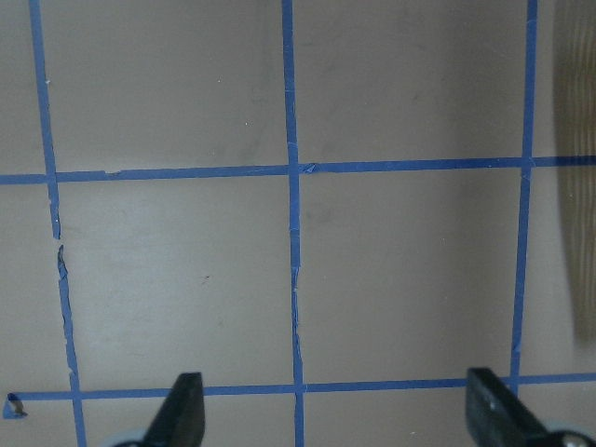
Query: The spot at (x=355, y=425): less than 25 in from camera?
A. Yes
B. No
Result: A
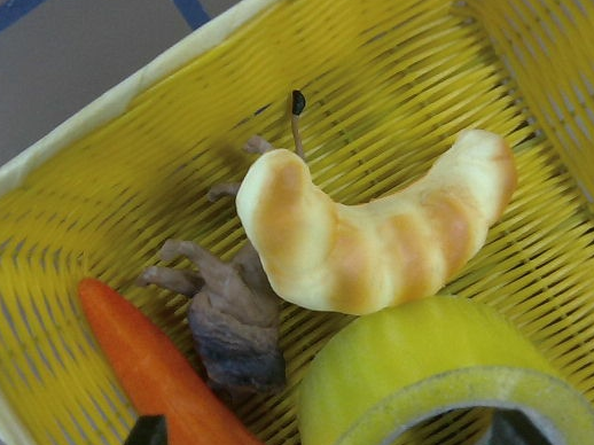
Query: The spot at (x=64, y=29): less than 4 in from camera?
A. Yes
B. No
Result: B
